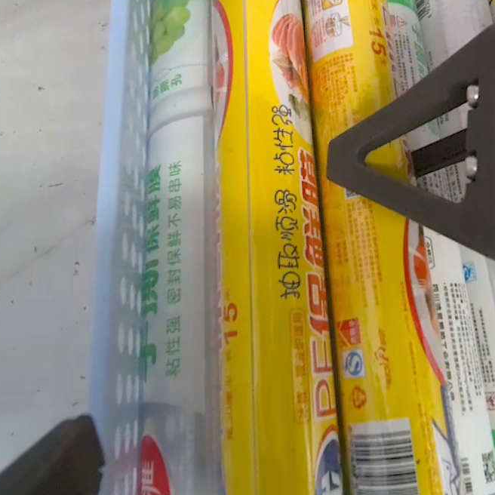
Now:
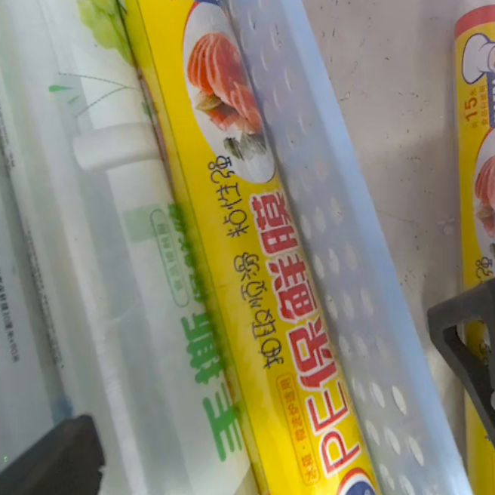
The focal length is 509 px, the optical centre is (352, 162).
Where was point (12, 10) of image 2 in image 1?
[457, 33]
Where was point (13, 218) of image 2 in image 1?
hidden
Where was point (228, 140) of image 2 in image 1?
out of view
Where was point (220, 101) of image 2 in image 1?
out of view
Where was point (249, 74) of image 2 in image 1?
out of view
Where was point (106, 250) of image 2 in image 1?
out of view
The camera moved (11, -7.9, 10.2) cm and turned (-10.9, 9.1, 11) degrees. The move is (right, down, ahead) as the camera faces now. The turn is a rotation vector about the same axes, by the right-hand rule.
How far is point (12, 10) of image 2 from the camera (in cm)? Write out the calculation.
Same point in image 1: (457, 33)
Lens distortion: small, but non-square pixels can throw off triangulation
Estimated depth: about 17.1 cm
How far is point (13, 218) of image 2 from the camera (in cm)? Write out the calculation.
Same point in image 1: hidden, so can't triangulate
Estimated depth: about 16.5 cm
